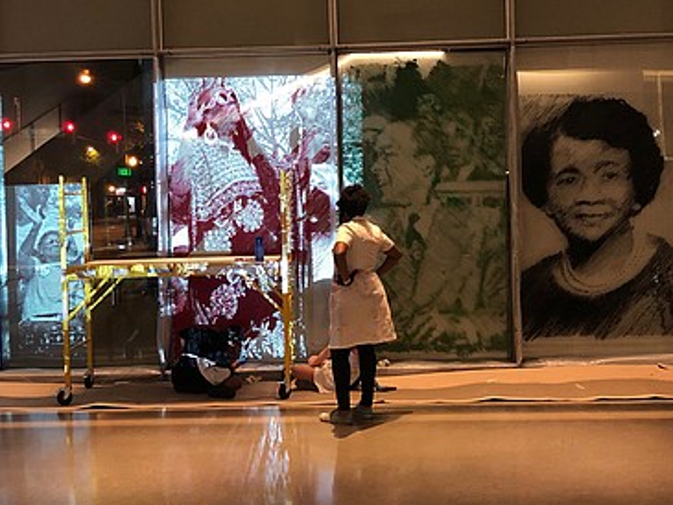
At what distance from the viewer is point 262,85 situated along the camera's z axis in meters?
8.58

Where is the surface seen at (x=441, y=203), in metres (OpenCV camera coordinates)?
(0.92, -0.43, 8.55)

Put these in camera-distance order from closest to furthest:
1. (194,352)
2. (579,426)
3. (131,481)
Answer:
(131,481), (579,426), (194,352)

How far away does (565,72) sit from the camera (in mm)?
8496

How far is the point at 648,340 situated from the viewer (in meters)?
8.57

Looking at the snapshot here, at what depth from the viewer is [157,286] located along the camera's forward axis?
28.5 ft

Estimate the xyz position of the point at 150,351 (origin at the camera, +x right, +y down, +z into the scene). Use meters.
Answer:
(-1.66, 0.88, 8.77)

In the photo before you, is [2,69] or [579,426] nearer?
[579,426]

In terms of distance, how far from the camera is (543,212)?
8.53m

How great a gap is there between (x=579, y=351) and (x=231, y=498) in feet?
14.3

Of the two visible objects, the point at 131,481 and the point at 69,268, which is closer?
the point at 131,481

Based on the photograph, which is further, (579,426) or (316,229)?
(316,229)

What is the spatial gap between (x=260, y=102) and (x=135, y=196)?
1378mm

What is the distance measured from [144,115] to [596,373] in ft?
14.6

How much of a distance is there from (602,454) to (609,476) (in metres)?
0.45

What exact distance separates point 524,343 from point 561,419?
1.85 meters

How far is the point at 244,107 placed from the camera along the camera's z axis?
339 inches

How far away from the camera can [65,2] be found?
8.54m

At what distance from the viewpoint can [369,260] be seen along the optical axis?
21.8ft

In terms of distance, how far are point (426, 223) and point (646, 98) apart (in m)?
2.19

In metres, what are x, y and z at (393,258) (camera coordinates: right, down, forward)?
(0.40, 0.04, 6.82)

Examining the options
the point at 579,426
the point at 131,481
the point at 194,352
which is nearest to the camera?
the point at 131,481

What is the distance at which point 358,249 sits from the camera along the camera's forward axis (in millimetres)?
6628
